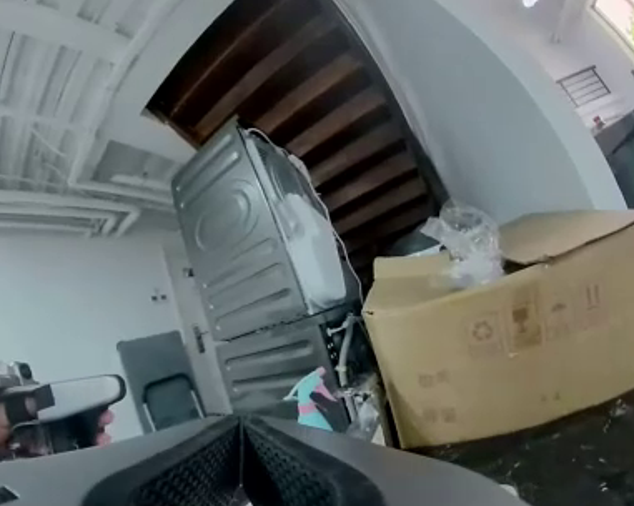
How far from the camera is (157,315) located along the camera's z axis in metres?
2.061

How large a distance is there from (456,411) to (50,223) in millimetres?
2744

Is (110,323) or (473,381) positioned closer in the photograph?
(473,381)

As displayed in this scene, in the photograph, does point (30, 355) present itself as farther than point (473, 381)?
Yes

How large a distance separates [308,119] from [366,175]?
0.643 meters

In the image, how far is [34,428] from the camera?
8.9cm

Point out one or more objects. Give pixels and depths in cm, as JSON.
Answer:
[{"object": "bottle", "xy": [307, 391], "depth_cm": 42.6}]

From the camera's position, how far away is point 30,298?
112.2 cm

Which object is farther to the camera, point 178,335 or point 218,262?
point 178,335

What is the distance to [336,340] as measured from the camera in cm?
79.5

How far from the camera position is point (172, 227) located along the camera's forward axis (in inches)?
102.08

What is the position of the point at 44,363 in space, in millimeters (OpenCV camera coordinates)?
(-1946, 766, 1029)

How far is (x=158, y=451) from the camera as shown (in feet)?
0.183

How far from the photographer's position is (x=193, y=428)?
0.262 feet

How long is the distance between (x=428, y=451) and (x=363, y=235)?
2.183 meters

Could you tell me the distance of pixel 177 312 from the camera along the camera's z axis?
2.268 m

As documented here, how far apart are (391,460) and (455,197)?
218.8cm

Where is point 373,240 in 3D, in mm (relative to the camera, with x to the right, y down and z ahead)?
(539, -122, 2466)
